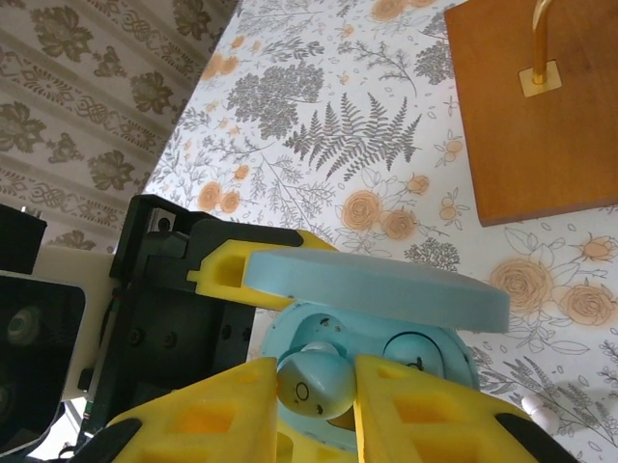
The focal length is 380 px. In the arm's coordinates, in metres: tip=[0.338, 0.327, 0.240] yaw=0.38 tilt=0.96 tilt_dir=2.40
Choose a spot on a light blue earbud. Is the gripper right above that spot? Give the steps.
Light blue earbud: at (316, 388)
Going straight down, the gripper lands at: (316, 374)
Gap right in the picture ≈ 0.005 m
Gap up in the picture ≈ -0.003 m
Picture right, in the arm's axes = (cos(yaw), sin(yaw)) = (cos(0.38), sin(0.38)) = (0.929, 0.371)
Picture up, in the arm's axes = (-sin(yaw), cos(yaw)) = (-0.371, 0.929)
Move = gap right * picture right + gap up * picture up = 0.005 * (0.929, 0.371) + (-0.003) * (-0.371, 0.929) = (0.006, -0.001) m
Target = tip + move = (0.338, 0.327) + (0.006, -0.001) = (0.344, 0.326) m
Distance to move = sqrt(0.006^2 + (-0.001)^2) = 0.006 m
Lined up (within 0.02 m)? 0.006 < 0.02, so yes
